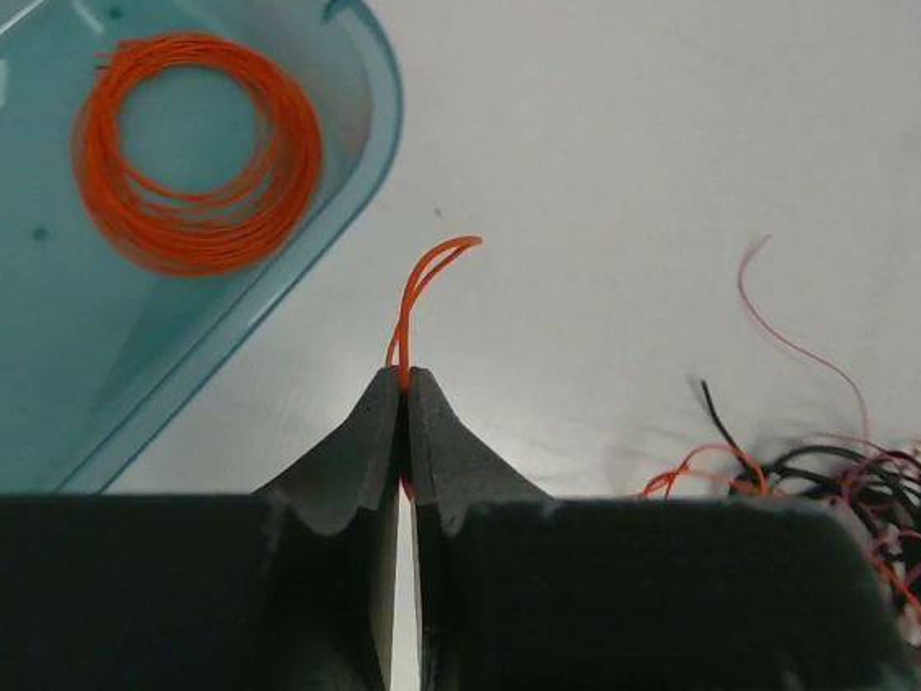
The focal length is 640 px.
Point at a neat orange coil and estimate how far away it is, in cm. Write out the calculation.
Pixel: (184, 233)
Opposite edges: (143, 263), (247, 48)
Span in the image = √((247 − 143)² + (263 − 48)²) = 239 px
Real span ≈ 13.2 cm
Depth = focal length × real span / span in the image = 640 × 13.2 / 239 = 35.3 cm
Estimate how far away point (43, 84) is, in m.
0.35
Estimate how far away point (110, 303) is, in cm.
33.9
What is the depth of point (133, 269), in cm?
34.3
